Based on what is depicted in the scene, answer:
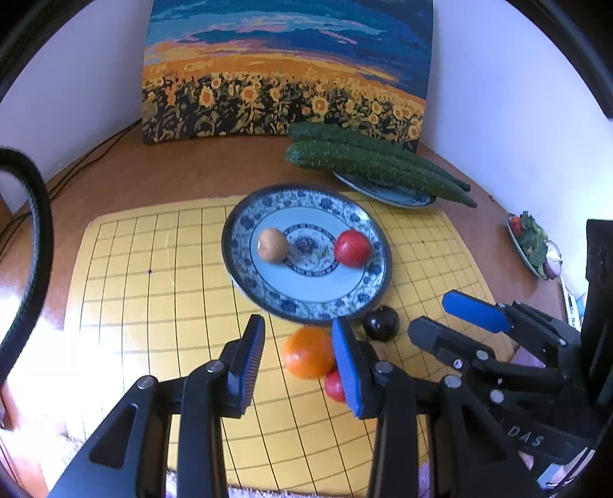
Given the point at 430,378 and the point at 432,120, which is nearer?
the point at 430,378

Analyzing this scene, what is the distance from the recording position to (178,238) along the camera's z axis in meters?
0.19

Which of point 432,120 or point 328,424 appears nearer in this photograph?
point 328,424

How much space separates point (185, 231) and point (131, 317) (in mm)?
92

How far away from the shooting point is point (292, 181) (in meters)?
0.27

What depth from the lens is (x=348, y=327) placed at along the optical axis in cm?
10.7

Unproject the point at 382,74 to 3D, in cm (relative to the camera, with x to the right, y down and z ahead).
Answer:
(14.7, -31.9, 28.5)

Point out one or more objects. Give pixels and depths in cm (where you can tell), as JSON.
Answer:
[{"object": "dark plum", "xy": [381, 325], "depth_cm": 15.7}, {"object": "brown kiwi", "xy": [273, 245], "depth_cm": 17.5}, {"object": "red apple", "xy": [353, 248], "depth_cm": 18.4}, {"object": "small salad dish", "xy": [530, 241]}, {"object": "blue-patterned plate", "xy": [306, 302], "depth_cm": 17.7}, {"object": "sunflower painting", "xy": [283, 69], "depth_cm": 26.0}]

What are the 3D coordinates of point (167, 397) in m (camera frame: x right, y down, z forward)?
(-0.047, 0.049, 0.065)

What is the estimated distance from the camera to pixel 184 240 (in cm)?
19.2

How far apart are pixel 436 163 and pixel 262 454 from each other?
562 mm

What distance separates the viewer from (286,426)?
128 millimetres

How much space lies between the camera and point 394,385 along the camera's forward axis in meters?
0.07

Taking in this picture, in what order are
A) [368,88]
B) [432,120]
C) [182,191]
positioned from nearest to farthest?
[182,191] < [368,88] < [432,120]

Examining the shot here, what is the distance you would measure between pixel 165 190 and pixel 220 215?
0.09 metres

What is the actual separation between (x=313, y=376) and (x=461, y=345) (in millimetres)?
89

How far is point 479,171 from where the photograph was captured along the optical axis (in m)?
0.40

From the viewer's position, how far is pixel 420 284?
0.21 meters
